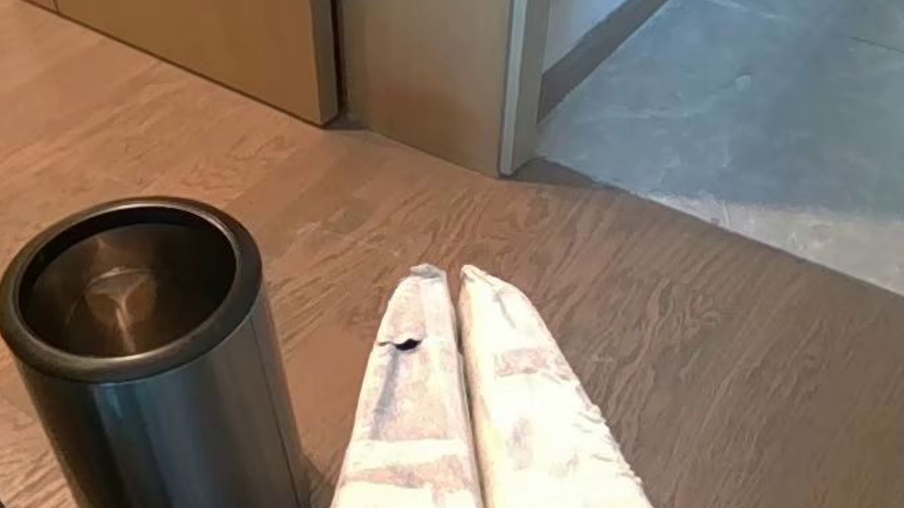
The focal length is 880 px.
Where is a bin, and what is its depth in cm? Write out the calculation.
Position in the image: (130, 300)
Endpoints: (51, 443), (274, 343)
Apparent size = sqrt((274 - 51)**2 + (443 - 343)**2) = 244 px
Real size ~ 19.3 cm
Distance = focal length * real size / apparent size = 880 * 19.3 / 244 = 69.6 cm
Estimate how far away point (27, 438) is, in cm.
97.8
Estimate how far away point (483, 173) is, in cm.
128.4
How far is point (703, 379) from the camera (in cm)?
101.4
